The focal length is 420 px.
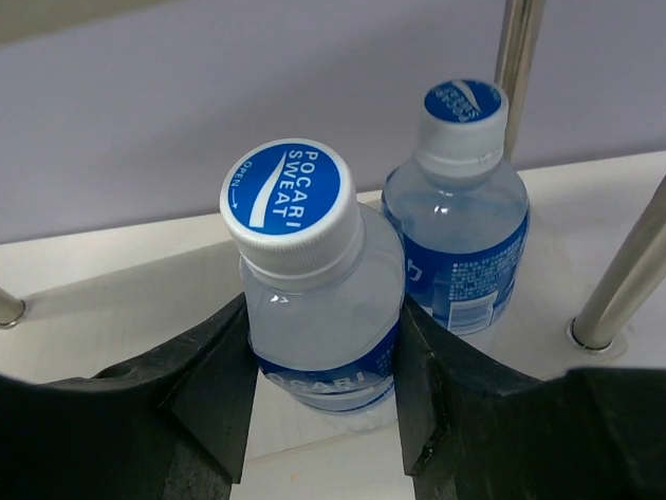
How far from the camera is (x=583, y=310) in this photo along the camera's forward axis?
26.8 centimetres

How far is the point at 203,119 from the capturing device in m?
0.412

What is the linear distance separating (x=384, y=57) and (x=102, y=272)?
0.389 m

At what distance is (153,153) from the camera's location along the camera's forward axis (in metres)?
0.442

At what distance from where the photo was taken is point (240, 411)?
0.110m

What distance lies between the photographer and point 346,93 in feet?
1.294

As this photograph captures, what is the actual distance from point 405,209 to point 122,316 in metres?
0.297

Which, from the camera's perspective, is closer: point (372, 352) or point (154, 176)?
point (372, 352)

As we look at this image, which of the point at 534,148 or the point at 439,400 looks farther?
the point at 534,148

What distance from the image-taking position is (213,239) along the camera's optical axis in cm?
48.7

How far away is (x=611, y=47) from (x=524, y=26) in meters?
0.182

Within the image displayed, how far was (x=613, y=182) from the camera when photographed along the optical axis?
44.9cm

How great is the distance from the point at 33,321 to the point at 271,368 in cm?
36.2

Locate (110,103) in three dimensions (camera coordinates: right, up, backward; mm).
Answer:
(-213, 141, -397)

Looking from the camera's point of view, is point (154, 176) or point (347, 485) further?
point (154, 176)

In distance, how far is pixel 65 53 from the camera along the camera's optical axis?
1.181 feet

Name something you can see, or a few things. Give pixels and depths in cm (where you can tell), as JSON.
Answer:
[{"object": "blue-capped water bottle", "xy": [312, 271]}, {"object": "metal shelf leg", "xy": [618, 271], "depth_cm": 21.8}]

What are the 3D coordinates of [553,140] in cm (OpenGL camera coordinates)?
(24.9, 12.4, -45.9)
